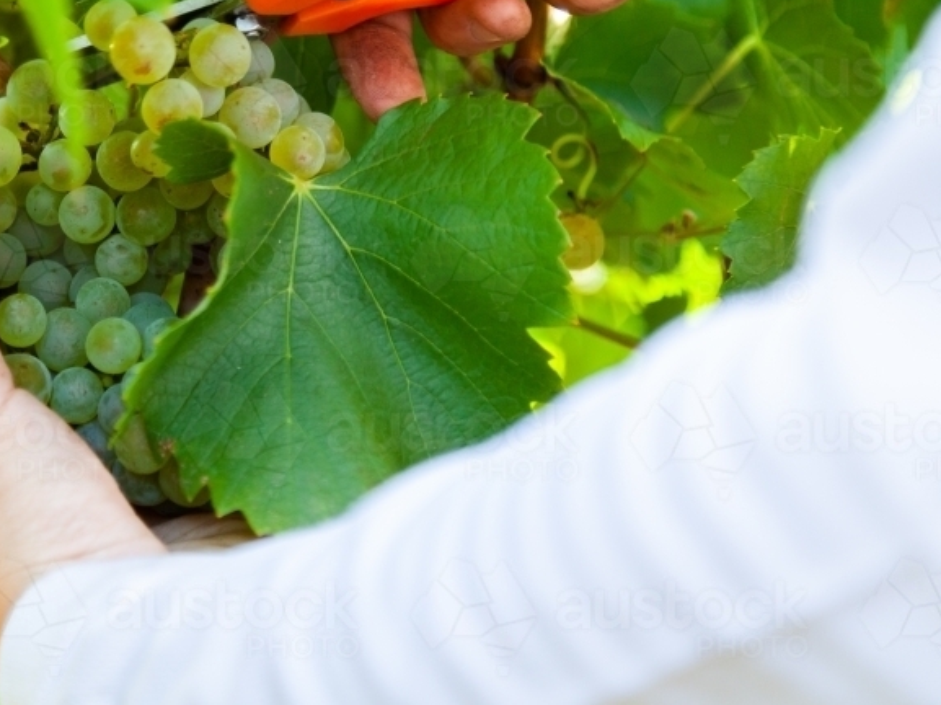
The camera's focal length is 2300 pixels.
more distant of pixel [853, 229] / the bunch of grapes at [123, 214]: bunch of grapes at [123, 214]
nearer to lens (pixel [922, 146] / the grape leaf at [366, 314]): pixel [922, 146]
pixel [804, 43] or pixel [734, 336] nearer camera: pixel [734, 336]
